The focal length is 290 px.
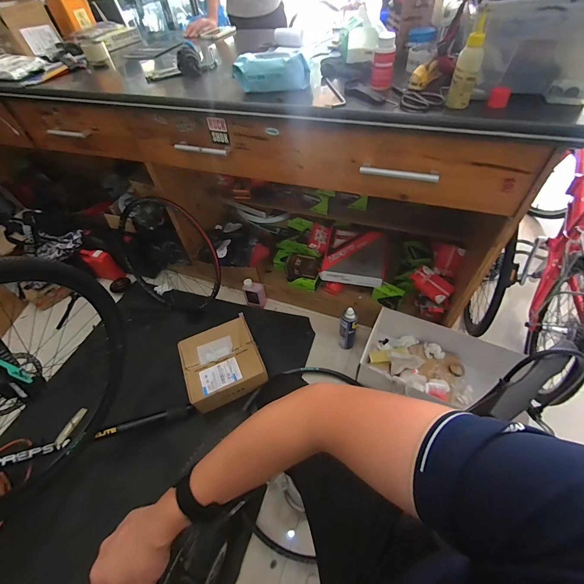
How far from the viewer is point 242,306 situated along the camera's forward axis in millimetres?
1429

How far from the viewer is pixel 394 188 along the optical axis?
2.528 feet

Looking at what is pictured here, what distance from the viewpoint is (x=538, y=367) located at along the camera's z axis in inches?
18.84

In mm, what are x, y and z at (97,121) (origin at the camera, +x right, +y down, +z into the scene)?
(-676, -592, 1019)

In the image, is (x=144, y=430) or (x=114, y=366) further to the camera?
(x=144, y=430)

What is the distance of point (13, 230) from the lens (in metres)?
1.584

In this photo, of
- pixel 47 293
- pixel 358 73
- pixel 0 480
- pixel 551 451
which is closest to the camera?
pixel 551 451

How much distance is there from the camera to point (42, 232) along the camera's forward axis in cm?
160.0

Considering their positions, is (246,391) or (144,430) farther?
(144,430)

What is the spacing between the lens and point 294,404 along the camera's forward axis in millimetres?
308

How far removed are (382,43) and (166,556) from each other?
97.1 centimetres

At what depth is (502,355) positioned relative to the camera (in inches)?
38.57

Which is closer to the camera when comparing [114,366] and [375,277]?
[114,366]

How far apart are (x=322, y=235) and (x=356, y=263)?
0.190 meters

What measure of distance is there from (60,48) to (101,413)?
1.482 m

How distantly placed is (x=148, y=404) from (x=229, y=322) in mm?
513

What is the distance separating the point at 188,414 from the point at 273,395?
23.29 inches

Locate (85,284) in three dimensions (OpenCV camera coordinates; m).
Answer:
(-0.630, -0.023, 0.895)

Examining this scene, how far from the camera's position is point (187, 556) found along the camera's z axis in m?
0.626

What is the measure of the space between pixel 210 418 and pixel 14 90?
1.383m

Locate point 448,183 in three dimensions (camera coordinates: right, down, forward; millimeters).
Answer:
(375, -260, 705)

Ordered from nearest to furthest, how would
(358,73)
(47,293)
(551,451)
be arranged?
(551,451) → (358,73) → (47,293)

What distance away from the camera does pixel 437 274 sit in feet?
3.606
